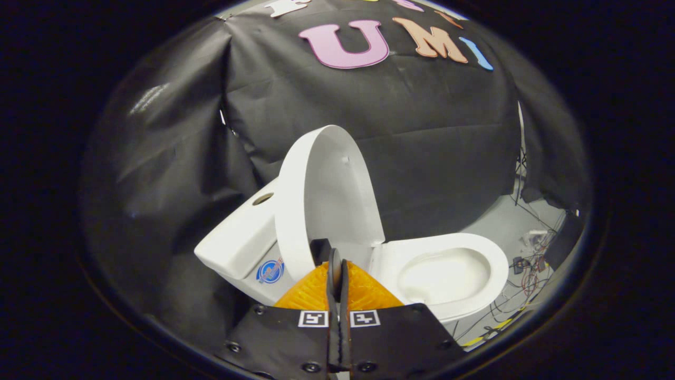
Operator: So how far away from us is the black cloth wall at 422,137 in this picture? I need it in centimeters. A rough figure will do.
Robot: Estimated at 56 cm.
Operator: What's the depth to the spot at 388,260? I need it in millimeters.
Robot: 422 mm from the camera.
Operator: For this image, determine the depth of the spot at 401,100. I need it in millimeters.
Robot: 496 mm.
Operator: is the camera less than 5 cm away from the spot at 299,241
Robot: No.
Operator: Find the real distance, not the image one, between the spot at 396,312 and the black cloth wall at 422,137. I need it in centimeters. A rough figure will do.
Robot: That's roughly 65 cm.
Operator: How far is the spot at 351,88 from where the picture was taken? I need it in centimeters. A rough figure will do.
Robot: Roughly 48 cm.
